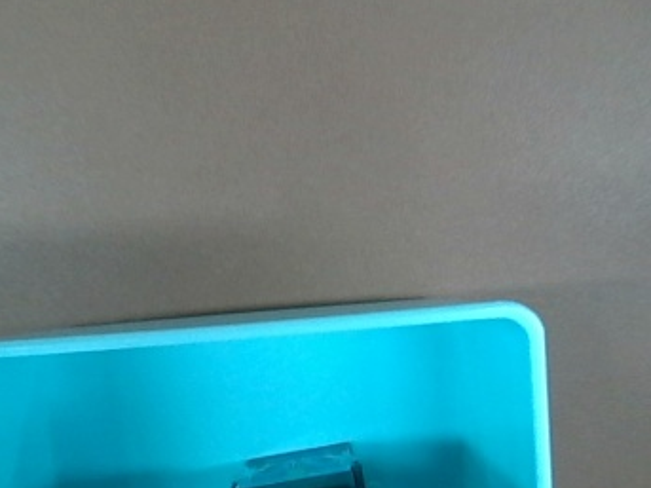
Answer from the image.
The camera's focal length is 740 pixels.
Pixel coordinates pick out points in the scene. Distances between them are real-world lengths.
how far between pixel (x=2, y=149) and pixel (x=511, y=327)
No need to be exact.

The actual distance between pixel (x=2, y=149) and pixel (x=511, y=327) is close to 16 centimetres.

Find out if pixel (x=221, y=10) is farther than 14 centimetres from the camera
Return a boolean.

True

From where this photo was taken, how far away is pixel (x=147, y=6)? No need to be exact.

Looking through the camera, pixel (x=147, y=6) is about 22 centimetres away.

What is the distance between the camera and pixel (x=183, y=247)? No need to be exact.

Pixel (x=183, y=247) is at a depth of 22 centimetres.

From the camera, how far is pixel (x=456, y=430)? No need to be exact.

The z-distance from the camera to pixel (x=456, y=430) is 22 centimetres.

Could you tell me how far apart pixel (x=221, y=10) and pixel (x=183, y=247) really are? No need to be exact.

Pixel (x=221, y=10) and pixel (x=183, y=247) are 7 centimetres apart.

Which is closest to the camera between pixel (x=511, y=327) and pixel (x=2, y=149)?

Of pixel (x=511, y=327) and pixel (x=2, y=149), the one in front from the camera's view is pixel (x=511, y=327).

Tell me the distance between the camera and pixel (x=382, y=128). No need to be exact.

The camera is separated from pixel (x=382, y=128) by 22 centimetres.

